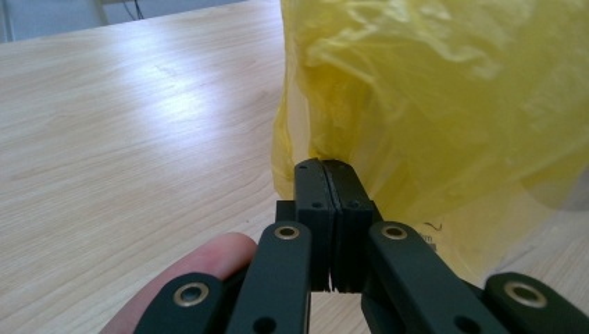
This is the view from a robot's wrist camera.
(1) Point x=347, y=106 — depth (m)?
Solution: 0.11
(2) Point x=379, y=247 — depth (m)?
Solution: 0.07
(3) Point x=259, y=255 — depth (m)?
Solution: 0.06
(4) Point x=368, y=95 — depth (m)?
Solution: 0.11
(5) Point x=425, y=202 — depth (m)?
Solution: 0.13
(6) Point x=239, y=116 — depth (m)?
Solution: 0.28
